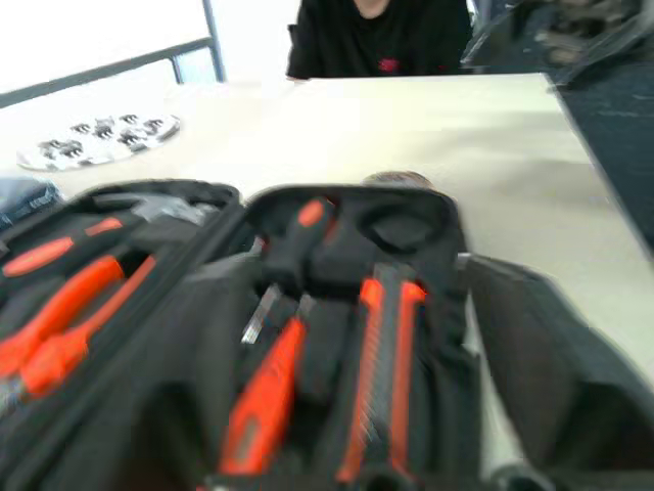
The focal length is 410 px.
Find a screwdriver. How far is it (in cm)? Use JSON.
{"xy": [310, 225], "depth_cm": 24.5}
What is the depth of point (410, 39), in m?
0.851
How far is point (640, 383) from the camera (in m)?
0.063
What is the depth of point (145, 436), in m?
0.067
